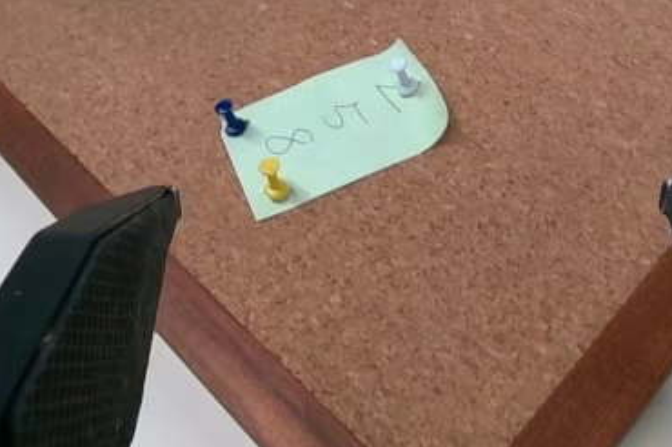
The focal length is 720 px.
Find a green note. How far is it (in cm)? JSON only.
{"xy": [342, 128], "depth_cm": 24.7}
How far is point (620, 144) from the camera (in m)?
0.226
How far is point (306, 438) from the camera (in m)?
0.179
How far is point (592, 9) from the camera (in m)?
0.268
